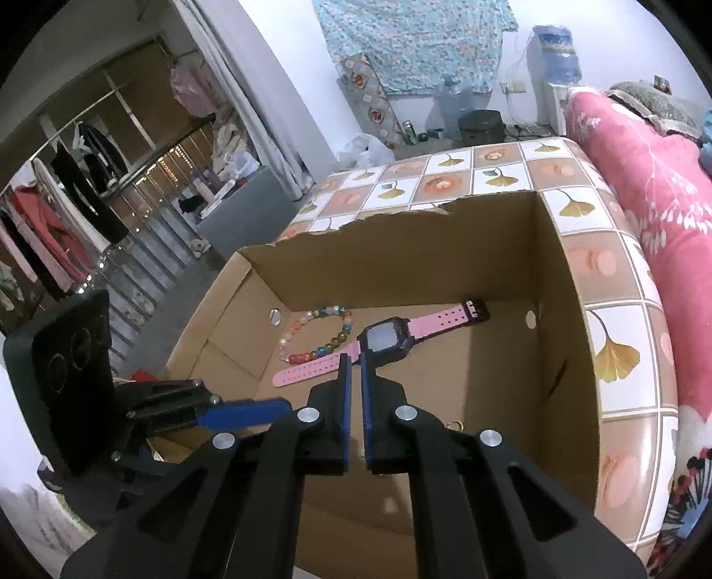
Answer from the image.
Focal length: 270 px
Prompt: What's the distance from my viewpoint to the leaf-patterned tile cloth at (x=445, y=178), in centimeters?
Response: 42.1 centimeters.

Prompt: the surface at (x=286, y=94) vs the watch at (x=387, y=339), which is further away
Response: The surface at (x=286, y=94).

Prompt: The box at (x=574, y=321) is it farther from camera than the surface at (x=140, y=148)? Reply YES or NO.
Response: NO.

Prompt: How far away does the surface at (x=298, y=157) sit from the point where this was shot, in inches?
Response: 69.7 inches.

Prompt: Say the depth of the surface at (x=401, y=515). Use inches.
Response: 6.0 inches.

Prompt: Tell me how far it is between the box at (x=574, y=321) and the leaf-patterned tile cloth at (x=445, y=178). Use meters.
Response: 0.392 meters.

